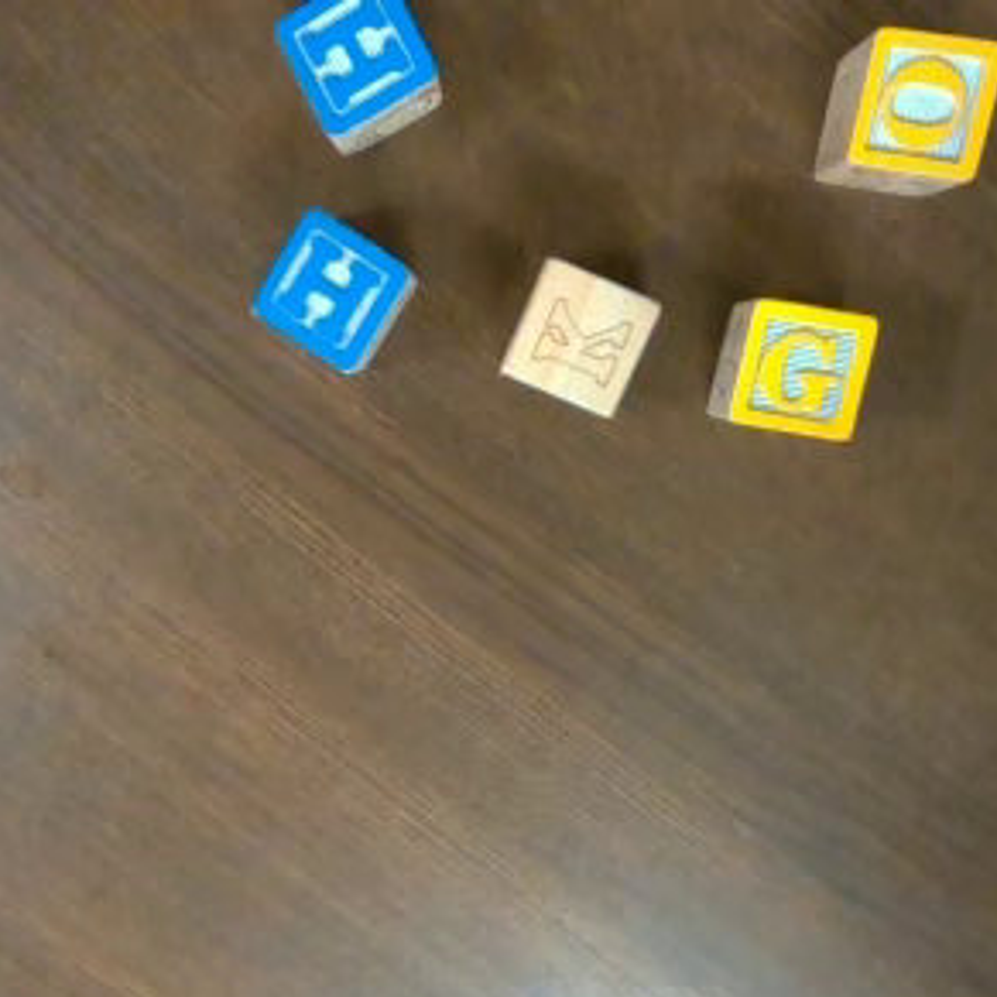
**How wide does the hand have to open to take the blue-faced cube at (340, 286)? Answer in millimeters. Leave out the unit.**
32

